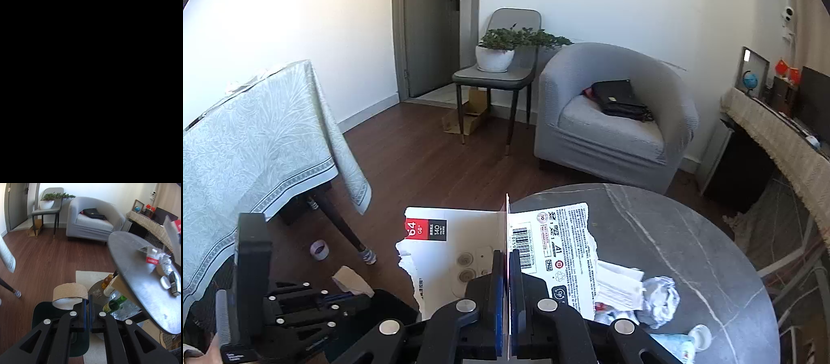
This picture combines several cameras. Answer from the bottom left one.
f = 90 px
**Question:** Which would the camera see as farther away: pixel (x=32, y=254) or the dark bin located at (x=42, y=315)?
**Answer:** pixel (x=32, y=254)

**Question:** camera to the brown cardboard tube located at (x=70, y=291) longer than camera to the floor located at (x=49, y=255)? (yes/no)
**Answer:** no

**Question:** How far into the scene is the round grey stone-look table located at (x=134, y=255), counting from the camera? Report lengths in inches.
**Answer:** 8.4 inches

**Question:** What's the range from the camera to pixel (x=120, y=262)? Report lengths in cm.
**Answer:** 17.1 centimetres

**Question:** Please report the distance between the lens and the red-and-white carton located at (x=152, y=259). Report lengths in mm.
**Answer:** 219 millimetres

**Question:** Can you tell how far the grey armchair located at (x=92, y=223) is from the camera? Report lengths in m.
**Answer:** 0.886 metres

